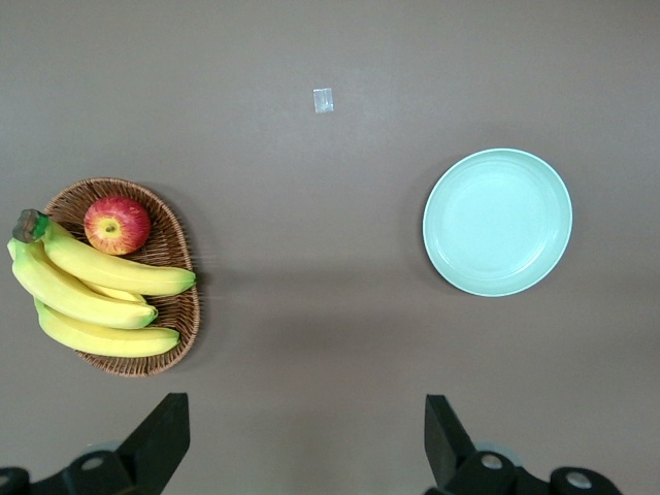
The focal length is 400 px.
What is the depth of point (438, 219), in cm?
53.4
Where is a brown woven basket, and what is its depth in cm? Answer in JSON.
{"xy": [166, 248], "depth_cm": 54.0}
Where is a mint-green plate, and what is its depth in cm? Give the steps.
Location: (498, 213)
Endpoints: (443, 276), (551, 168)
Size in the image = sqrt((551 - 443)^2 + (276 - 168)^2) = 153 px
Real size ≈ 19.6 cm
Depth = focal length * real size / size in the image = 400 * 19.6 / 153 = 51.2 cm
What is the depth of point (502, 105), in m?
0.517
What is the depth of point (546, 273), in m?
0.532
